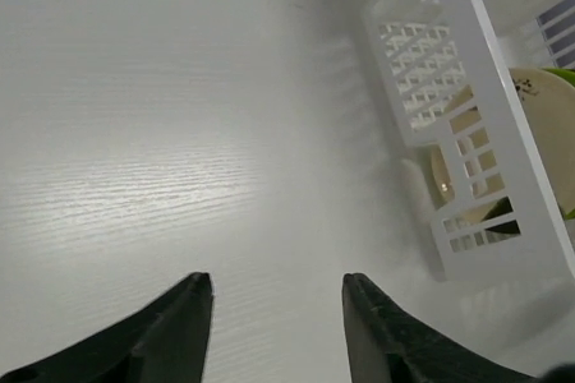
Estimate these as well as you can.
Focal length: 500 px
Question: Give the horizontal offset in the image from the fingertips to the dish rack at 465,18. I need it in metres. Round it. Positive means right.
Answer: +0.14

Question: Could you estimate how far the dish rack at 465,18 is from the camera in metres? Round it.
Answer: 0.39

